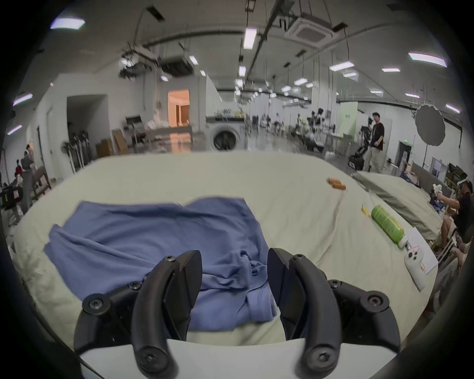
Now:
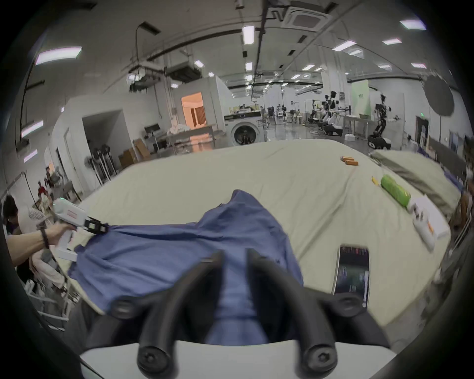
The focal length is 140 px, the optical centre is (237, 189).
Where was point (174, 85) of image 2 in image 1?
[164, 78]
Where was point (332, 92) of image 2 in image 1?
[320, 110]
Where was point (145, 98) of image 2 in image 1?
[133, 87]
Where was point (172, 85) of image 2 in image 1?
[161, 77]
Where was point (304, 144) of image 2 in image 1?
[287, 158]
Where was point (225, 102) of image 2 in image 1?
[211, 104]
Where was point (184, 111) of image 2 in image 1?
[168, 107]
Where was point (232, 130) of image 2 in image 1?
[213, 134]
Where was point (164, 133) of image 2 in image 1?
[144, 127]
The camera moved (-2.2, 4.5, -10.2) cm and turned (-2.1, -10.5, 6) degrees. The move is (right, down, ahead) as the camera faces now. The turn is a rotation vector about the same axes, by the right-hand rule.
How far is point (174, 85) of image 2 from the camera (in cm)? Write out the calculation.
Match in image 1: (164, 78)
Lens distortion: too large to triangulate
Depth: about 535.6 cm
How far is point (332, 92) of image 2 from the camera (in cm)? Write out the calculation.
Match in image 1: (320, 110)
Lens distortion: too large to triangulate
Depth: about 316.0 cm
